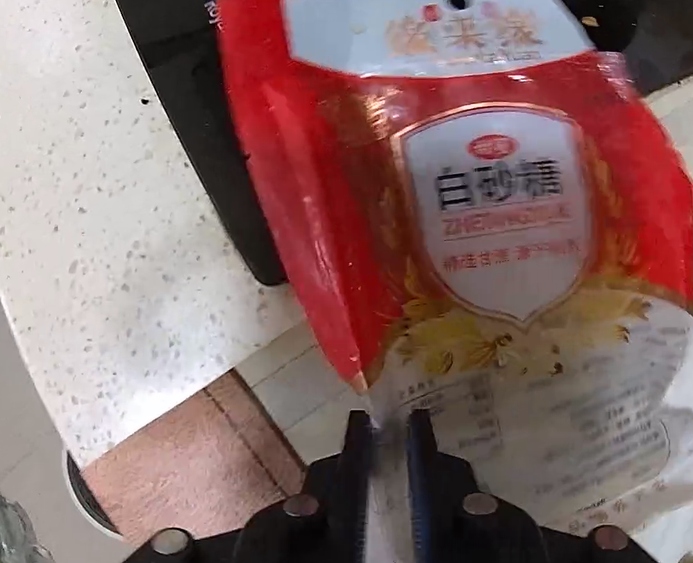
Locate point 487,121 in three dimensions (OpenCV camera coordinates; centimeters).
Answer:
(4.7, -5.6, 13.2)

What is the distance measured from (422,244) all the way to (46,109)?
173mm

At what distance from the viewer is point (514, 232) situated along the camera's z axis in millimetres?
133

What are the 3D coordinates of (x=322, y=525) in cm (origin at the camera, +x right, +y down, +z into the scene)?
(-0.5, 4.5, 6.9)

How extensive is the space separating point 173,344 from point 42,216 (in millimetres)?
81

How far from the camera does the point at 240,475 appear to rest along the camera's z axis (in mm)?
124

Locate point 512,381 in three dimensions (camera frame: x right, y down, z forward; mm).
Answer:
(56, 34, 132)

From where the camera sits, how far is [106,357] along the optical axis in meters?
0.129

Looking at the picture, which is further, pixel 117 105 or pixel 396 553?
pixel 117 105

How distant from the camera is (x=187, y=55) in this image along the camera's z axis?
0.146 meters

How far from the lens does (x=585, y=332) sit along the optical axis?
0.135 meters

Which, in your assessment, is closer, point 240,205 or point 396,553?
point 396,553

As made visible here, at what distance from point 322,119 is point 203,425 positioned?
0.106 metres

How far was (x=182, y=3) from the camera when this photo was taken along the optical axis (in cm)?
15.0

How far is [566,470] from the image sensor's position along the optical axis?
128 millimetres

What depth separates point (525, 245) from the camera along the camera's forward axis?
133mm

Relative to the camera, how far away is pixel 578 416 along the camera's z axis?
13.2 cm

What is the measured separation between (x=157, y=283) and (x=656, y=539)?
0.236 meters

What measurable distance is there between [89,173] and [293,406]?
0.385ft

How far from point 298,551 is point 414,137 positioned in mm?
121

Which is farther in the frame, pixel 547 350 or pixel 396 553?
pixel 547 350
